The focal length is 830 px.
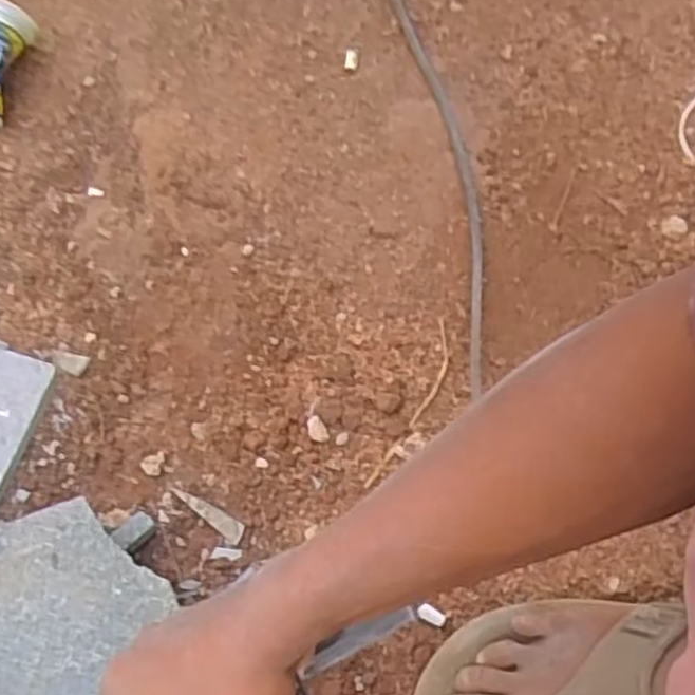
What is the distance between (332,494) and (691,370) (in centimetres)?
31.8

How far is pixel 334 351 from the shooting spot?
0.62 meters

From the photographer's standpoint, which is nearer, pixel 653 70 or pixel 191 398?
pixel 191 398

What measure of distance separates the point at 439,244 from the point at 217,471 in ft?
0.80

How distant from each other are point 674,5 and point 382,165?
286 millimetres

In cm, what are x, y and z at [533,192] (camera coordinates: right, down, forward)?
(14.6, -11.8, 66.2)

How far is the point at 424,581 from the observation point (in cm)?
33.7

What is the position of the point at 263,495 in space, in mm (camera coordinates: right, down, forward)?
(-59, 106, 576)

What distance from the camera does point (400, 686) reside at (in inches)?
20.26

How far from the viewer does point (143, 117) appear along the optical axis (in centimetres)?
70.3

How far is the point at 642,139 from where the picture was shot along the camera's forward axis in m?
0.68

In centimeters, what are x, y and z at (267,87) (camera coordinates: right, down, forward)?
(-6.4, -20.8, 70.5)

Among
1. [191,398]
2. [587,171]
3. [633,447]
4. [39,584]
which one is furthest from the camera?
[587,171]

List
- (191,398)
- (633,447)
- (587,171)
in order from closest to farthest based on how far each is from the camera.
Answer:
(633,447) < (191,398) < (587,171)

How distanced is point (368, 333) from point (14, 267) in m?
0.28

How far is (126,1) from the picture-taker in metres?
0.75

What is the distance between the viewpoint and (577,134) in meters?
0.68

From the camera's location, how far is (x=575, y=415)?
31.1 centimetres

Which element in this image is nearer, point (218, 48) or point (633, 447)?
point (633, 447)

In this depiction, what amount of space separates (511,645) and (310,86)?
46.6 centimetres

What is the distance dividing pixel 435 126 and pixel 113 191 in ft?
0.85

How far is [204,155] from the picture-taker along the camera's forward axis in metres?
0.68

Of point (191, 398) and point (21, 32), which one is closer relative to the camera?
point (191, 398)
